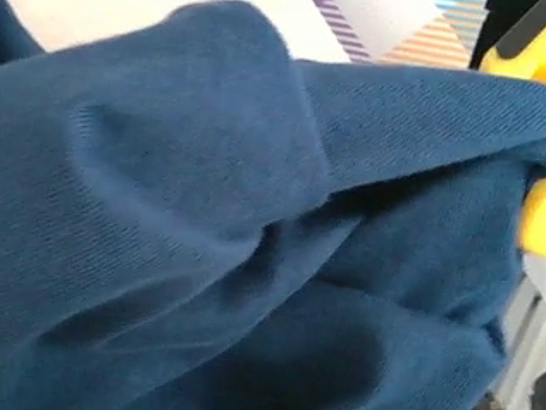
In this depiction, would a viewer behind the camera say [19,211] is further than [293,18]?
No

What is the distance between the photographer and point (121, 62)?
0.327 feet

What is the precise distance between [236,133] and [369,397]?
0.192 feet

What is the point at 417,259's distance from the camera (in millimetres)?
128

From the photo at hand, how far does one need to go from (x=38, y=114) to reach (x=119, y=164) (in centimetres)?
1.4

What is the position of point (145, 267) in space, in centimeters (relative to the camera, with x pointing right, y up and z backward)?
(-1.9, -0.9, -9.7)

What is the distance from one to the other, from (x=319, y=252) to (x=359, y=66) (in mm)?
33

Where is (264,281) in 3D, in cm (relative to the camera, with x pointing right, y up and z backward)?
(-0.2, -1.4, -12.1)

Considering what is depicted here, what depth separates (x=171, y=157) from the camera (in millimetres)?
98

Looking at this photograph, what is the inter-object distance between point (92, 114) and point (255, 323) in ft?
0.169

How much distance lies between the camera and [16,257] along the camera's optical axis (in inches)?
3.82

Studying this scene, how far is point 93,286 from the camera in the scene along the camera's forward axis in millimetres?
97

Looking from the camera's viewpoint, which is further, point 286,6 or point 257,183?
point 286,6

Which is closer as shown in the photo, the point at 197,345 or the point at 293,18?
the point at 197,345

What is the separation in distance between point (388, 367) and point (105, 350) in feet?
0.170

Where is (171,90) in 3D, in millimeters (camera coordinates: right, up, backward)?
(-15, 17, -98)

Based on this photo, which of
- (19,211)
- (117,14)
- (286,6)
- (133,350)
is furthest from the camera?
(286,6)

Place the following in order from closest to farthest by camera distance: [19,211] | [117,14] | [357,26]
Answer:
[19,211], [117,14], [357,26]

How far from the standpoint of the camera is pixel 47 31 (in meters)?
0.415

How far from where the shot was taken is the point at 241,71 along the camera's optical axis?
0.336ft

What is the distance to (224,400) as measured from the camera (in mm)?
140

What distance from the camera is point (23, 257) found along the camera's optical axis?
0.097 m
